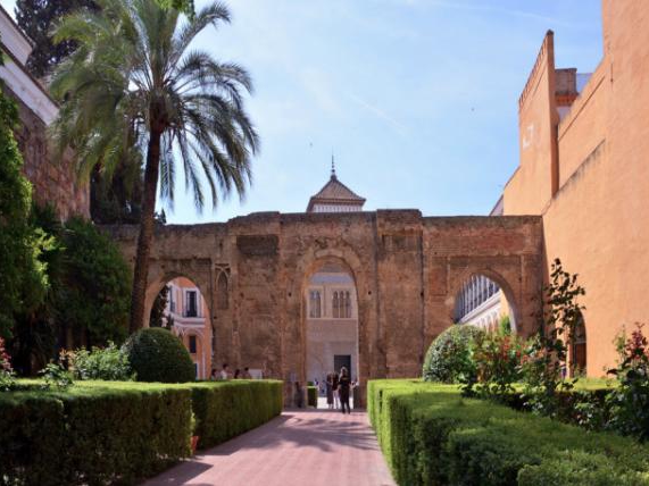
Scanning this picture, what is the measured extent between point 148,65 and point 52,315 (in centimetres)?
690

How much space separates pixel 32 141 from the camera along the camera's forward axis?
71.2 ft

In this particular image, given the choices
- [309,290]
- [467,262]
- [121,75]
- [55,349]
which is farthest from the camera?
[309,290]

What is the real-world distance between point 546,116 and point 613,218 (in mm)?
9946

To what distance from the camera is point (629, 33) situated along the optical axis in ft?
50.1

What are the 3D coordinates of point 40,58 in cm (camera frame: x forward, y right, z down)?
(3343, -1260, -819)

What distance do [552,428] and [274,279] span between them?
71.5 ft

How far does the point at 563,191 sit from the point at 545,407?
50.1 feet

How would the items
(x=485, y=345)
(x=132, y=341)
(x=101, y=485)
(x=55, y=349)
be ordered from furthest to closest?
(x=55, y=349), (x=132, y=341), (x=485, y=345), (x=101, y=485)

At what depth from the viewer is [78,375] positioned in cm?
1391

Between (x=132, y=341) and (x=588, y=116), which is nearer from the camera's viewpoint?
(x=132, y=341)

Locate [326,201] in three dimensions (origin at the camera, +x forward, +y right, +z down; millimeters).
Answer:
(54066, 161, -2965)

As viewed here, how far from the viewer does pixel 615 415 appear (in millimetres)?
6113

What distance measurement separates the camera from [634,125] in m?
14.9

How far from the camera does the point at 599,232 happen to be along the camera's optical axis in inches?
695

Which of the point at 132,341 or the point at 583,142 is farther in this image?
the point at 583,142

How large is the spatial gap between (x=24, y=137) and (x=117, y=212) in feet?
40.6

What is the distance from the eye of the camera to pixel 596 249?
59.0 ft

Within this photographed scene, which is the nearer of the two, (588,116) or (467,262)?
(588,116)

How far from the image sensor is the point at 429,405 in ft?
20.6

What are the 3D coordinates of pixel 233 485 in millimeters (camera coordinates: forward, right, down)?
(8788, -1058, 2823)

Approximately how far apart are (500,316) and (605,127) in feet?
49.1

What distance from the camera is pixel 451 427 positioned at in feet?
15.1
